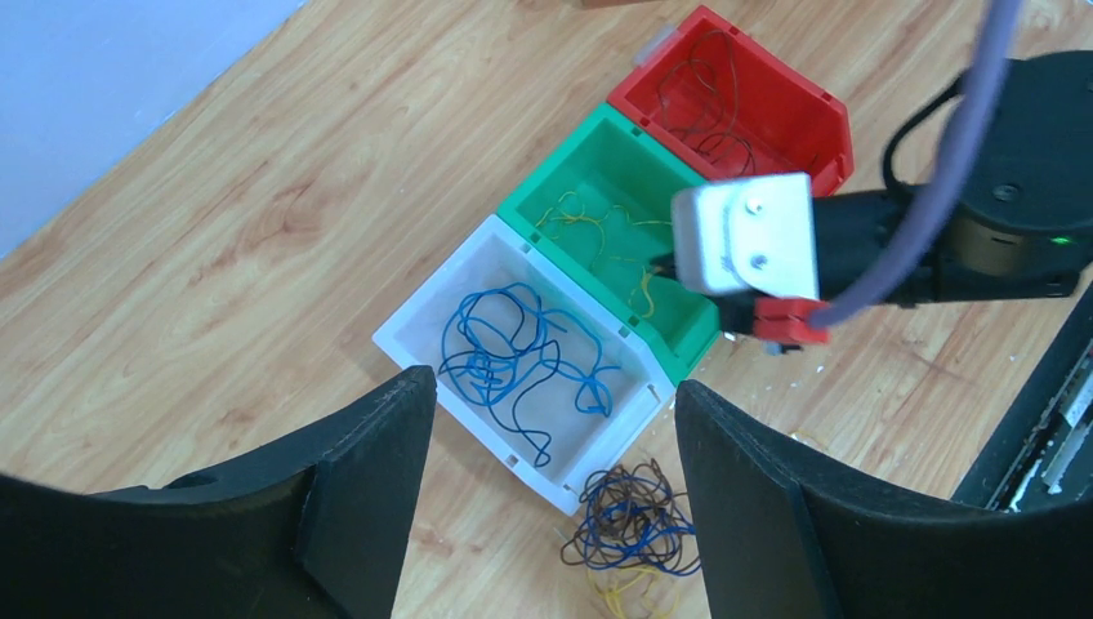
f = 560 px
Question: In normalised coordinates running from -1 at the left edge to +1 at the right edge, is the red plastic bin at column 718, row 99's horizontal coordinate negative or positive?
Answer: positive

Question: If the image were rotated 180 degrees, which side would the red plastic bin at column 718, row 99 be on, right or left?
Answer: left

